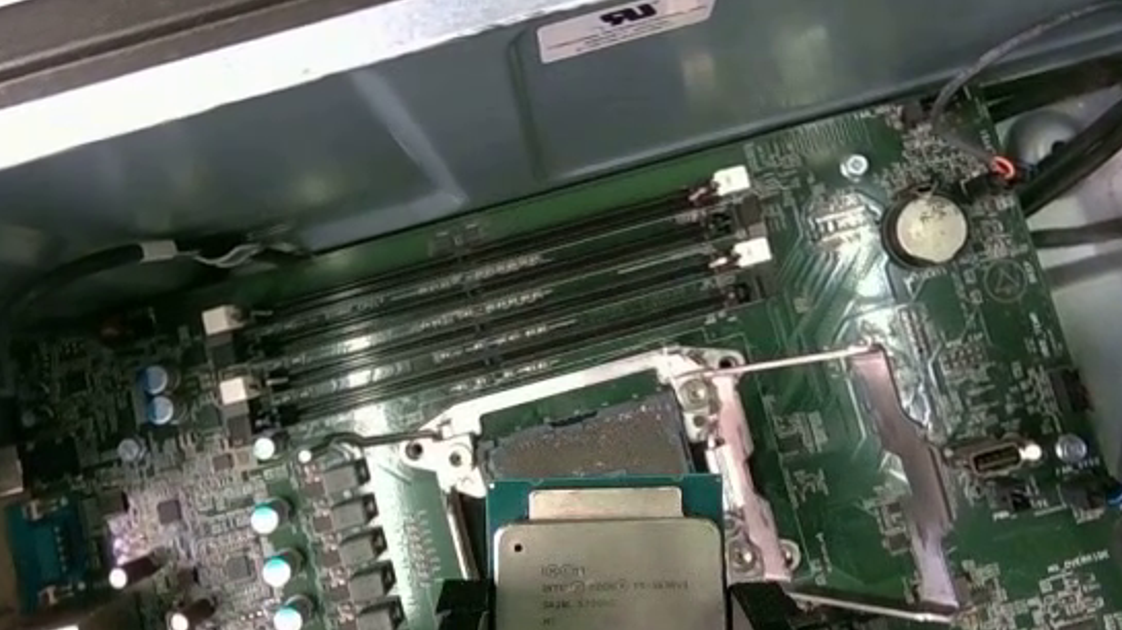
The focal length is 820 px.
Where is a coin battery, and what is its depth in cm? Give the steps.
Pixel: (923, 225)
Edges: (880, 228), (968, 228)
Span in pixels = 968 - 880 = 88 px
Real span ≈ 2.4 cm
Distance = focal length × real span / span in pixels = 820 × 2.4 / 88 = 22.4 cm
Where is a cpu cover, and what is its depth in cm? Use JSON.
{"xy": [915, 484], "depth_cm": 23.1}
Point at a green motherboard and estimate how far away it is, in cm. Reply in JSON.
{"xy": [1048, 587], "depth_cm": 22.7}
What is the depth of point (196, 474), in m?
0.239
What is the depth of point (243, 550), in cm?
23.6
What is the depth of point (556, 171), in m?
0.224
